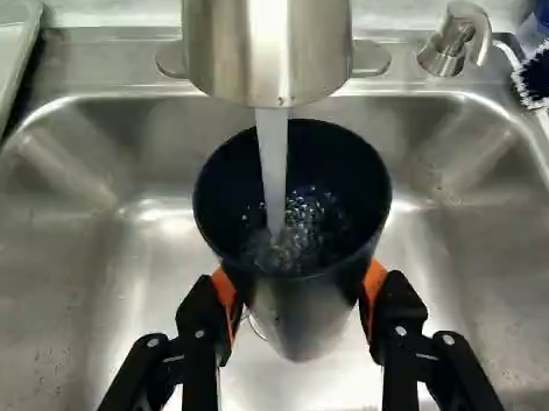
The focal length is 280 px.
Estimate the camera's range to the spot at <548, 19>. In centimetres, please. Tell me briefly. Measured from the camera, the spot at <548, 19> is 30cm away.
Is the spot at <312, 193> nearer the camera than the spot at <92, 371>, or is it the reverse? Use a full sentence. Between the spot at <312, 193> and the spot at <92, 371>, the one more in the foreground is the spot at <312, 193>.
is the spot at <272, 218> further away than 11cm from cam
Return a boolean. True
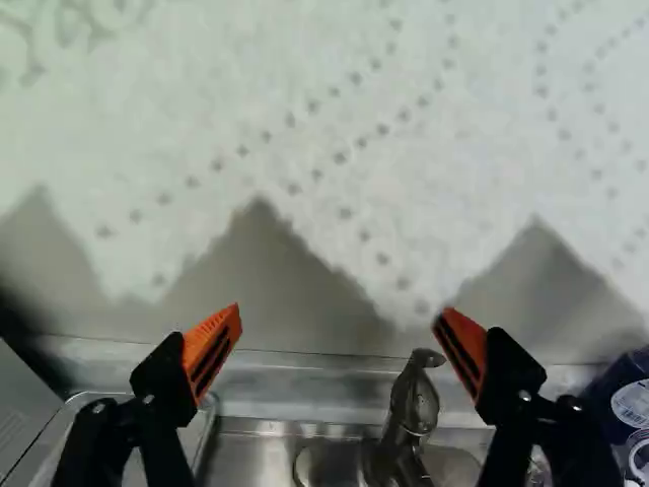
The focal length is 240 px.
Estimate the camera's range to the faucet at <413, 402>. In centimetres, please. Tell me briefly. Measured from the camera, the faucet at <413, 402> is 23cm away.
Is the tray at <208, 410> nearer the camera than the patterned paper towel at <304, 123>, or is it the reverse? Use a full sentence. Between the tray at <208, 410> and the patterned paper towel at <304, 123>, the one more in the foreground is the patterned paper towel.
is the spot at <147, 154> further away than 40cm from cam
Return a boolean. False
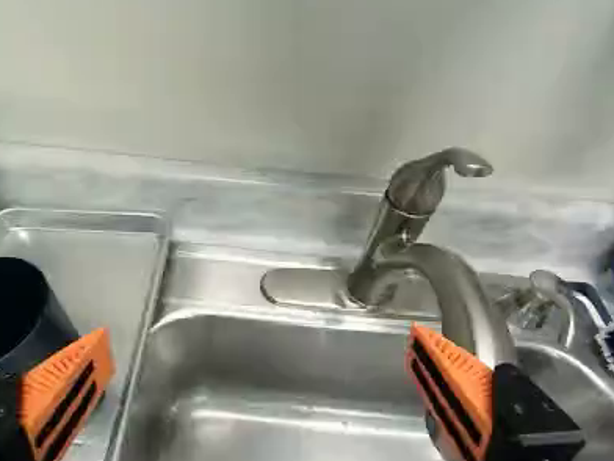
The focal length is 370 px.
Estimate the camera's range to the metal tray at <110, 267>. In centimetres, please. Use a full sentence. Measured from the camera, the metal tray at <110, 267> is 44cm away.
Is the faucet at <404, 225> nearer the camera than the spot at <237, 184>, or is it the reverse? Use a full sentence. Between the faucet at <404, 225> and the spot at <237, 184>, the one more in the foreground is the faucet at <404, 225>.
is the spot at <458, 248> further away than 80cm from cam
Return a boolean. False
